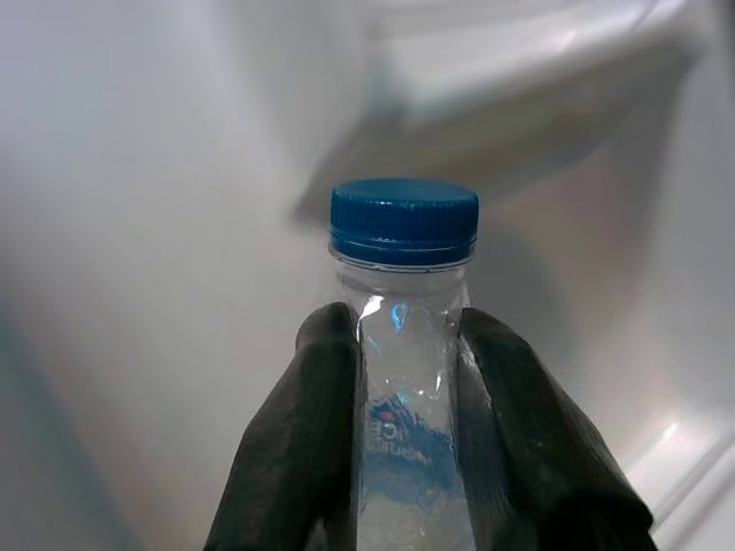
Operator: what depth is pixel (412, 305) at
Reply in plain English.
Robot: The camera sees pixel (412, 305) at a depth of 8.9cm.
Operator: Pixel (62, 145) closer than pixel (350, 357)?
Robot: no
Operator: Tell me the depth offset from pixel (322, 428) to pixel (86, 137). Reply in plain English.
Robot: The extra depth of pixel (86, 137) over pixel (322, 428) is 6.1cm.
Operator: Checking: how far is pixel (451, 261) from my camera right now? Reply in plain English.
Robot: The depth of pixel (451, 261) is 8.7cm.
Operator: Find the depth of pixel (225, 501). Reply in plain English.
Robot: Relative to the camera, pixel (225, 501) sits at a depth of 5.7cm.
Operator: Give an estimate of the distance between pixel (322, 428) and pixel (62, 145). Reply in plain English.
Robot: The estimated distance from pixel (62, 145) to pixel (322, 428) is 10.9cm.
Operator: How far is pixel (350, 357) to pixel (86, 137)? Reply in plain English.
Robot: The distance of pixel (350, 357) from pixel (86, 137) is about 9.9cm.
